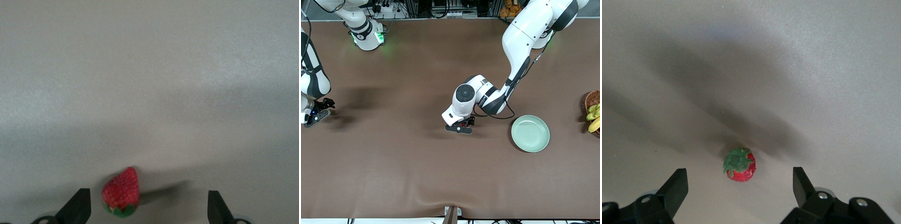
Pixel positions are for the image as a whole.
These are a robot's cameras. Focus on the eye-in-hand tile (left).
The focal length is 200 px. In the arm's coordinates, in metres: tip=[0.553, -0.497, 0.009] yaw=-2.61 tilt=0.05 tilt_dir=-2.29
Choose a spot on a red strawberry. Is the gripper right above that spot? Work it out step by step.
Red strawberry: at (121, 192)
Spot straight below the gripper: (149, 194)
Error right in the picture ≈ -0.021 m
Error up in the picture ≈ 0.011 m
Picture right, in the arm's axes = (cos(yaw), sin(yaw)) = (cos(-2.61), sin(-2.61)) = (-0.862, -0.507)
Picture up, in the arm's axes = (-sin(yaw), cos(yaw)) = (0.507, -0.862)
Move = error right · picture right + error up · picture up = -0.021 · (-0.862, -0.507) + 0.011 · (0.507, -0.862) = (0.024, 0.001) m
Target = tip + move = (0.553, -0.497) + (0.024, 0.001) = (0.577, -0.496) m
Length of the move = √(0.024² + 0.001²) = 0.024 m
Lined up (within 0.02 m)? 0.024 ≥ 0.02, so no
